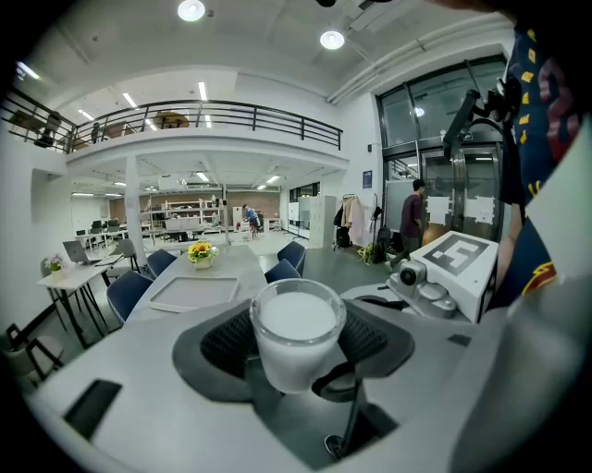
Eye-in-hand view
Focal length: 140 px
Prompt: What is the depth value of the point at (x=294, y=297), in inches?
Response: about 3.5 inches

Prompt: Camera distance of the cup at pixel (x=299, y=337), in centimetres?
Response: about 6.5 centimetres

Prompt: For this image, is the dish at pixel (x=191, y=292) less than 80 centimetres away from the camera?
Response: yes

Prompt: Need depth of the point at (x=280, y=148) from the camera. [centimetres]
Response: about 297.8 centimetres

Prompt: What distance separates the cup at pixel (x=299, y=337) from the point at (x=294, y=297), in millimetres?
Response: about 27 millimetres

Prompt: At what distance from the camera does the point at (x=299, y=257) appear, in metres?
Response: about 1.085 metres

